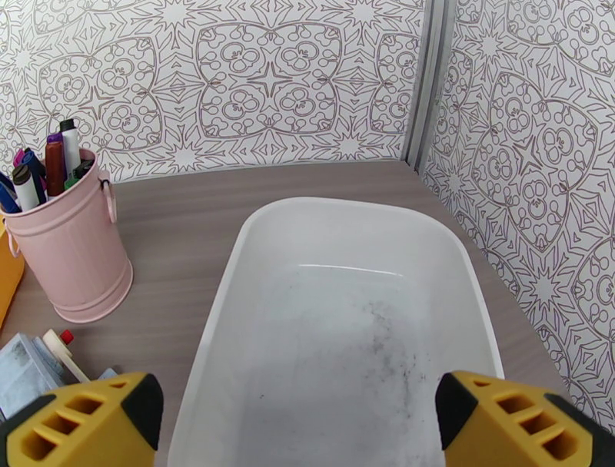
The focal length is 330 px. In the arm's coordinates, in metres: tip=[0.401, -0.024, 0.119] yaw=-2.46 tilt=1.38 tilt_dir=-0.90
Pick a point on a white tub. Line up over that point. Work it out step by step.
White tub: at (347, 305)
Going straight down, the gripper lands at: (305, 461)
Offset right in the image ≈ 0.033 m
Offset up in the image ≈ 0.122 m
Image right, in the arm's axes = (cos(yaw), sin(yaw)) = (cos(-2.46), sin(-2.46)) = (-0.777, -0.630)
Image up, in the arm's axes = (-sin(yaw), cos(yaw)) = (0.630, -0.777)
Move = offset right * image right + offset up * image up = 0.033 * (-0.777, -0.630) + 0.122 * (0.630, -0.777) = (0.051, -0.116) m
New position = tip + move = (0.401, -0.024) + (0.051, -0.116) = (0.452, -0.140) m
Distance to move = sqrt(0.051^2 + (-0.116)^2) = 0.127 m
Already lined up (within 0.02 m)? 0.127 >= 0.02, so no
